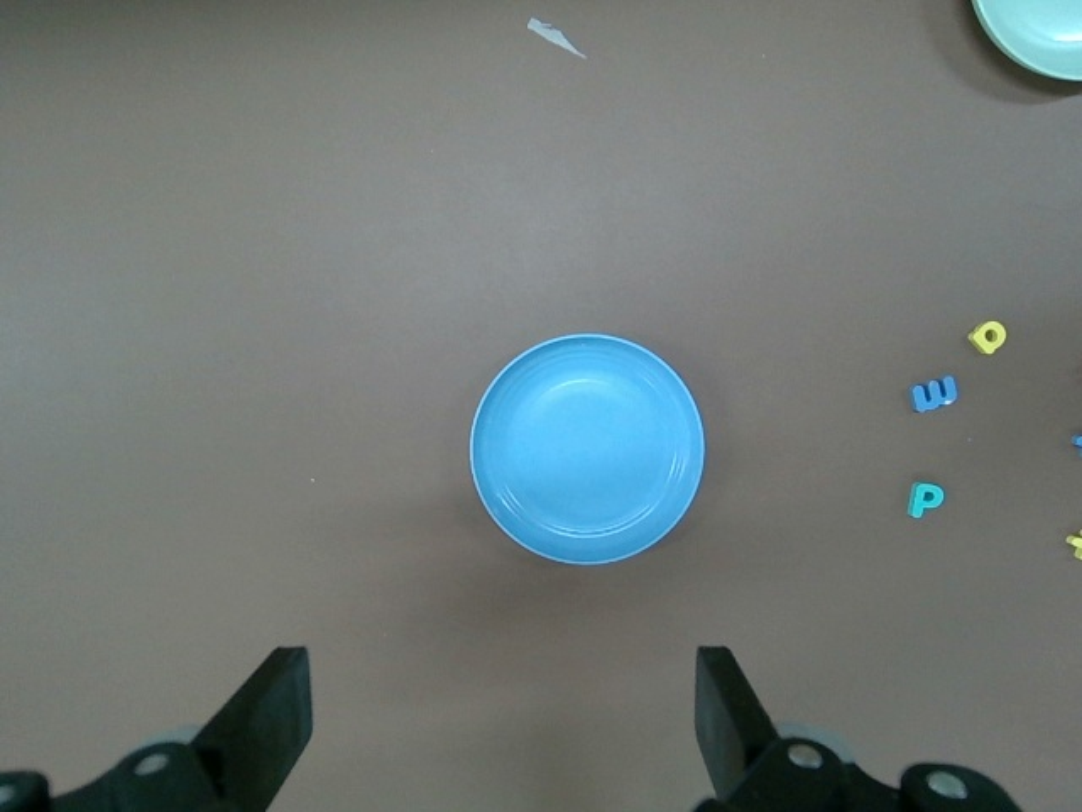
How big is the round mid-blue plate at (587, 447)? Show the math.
Physical size: about 19.7 cm
Edge pixels: (470, 449), (704, 449)
Size in the image = 704 - 470 = 234 px
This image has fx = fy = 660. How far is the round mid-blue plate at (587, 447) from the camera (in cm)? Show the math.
Distance = focal length * physical size / size in the image = 660 * 19.7 / 234 = 55.6 cm
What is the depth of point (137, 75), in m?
0.541
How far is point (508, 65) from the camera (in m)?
0.538
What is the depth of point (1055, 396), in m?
0.568
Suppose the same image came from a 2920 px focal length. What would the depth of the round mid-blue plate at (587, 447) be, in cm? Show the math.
Distance = focal length * physical size / size in the image = 2920 * 19.7 / 234 = 245.8 cm
